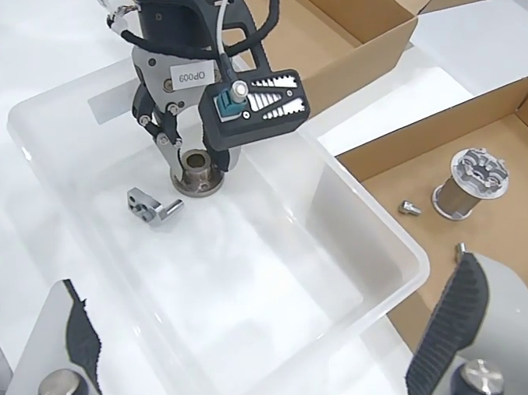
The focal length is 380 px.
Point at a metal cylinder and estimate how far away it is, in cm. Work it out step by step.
Location: (479, 174)
Endpoints: (433, 204), (502, 160)
Size in the image = sqrt((502 - 433)^2 + (204 - 160)^2) = 82 px
Physical size ≈ 7.8 cm
Depth = focal length * physical size / size in the image = 380 * 7.8 / 82 = 36.1 cm
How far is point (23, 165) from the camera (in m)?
0.376
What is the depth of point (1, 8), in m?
0.469
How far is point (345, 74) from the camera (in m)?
0.411
